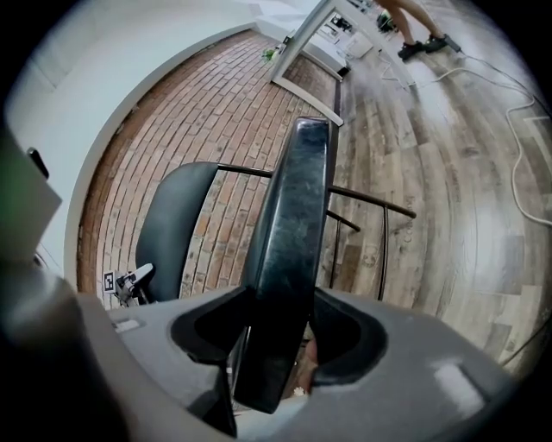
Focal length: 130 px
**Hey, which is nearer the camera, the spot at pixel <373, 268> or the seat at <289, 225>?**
the seat at <289, 225>

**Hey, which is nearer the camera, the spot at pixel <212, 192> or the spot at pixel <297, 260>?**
the spot at pixel <297, 260>

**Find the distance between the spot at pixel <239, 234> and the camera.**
646 mm

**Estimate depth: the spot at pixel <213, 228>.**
594 mm

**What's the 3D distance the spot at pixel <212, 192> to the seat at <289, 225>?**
617 mm

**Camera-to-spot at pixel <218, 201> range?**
605 mm

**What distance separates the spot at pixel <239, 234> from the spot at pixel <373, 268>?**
660 mm

